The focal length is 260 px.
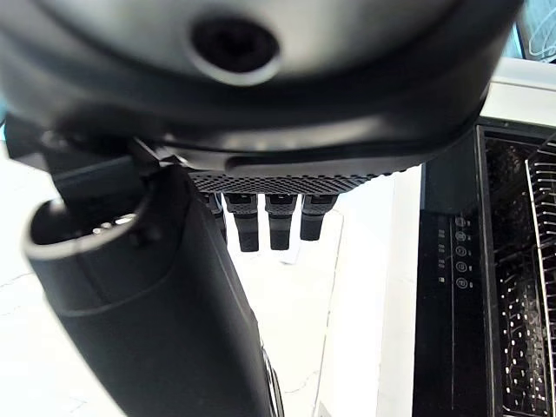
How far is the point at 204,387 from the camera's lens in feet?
0.210

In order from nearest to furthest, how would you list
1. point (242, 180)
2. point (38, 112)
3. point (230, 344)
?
point (38, 112) → point (230, 344) → point (242, 180)

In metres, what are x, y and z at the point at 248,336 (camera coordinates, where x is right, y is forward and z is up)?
(-0.008, 0.074, -0.033)

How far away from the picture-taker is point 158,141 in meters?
0.052

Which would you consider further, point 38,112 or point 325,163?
point 325,163

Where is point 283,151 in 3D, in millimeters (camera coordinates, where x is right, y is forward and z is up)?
(1, 61, 16)

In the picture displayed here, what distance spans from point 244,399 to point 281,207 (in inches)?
3.74

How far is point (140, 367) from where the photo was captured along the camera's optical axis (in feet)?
0.182

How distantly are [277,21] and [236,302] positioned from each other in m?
0.062

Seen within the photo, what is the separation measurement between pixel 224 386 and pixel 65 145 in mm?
65

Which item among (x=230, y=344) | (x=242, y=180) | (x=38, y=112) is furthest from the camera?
(x=242, y=180)

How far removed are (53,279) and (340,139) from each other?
61 mm

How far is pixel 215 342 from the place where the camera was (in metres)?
0.063

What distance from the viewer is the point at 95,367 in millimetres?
54

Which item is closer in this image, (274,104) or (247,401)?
(274,104)

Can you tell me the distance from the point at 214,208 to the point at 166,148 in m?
0.089

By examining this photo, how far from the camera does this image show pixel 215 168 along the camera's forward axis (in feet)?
0.211

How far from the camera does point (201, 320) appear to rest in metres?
0.060

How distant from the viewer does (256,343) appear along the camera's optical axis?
8.1cm

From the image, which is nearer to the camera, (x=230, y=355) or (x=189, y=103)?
(x=189, y=103)

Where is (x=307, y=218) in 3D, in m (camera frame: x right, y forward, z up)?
(0.020, 0.173, 0.000)

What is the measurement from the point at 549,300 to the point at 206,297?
0.501 metres

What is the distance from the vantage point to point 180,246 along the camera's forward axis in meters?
0.055
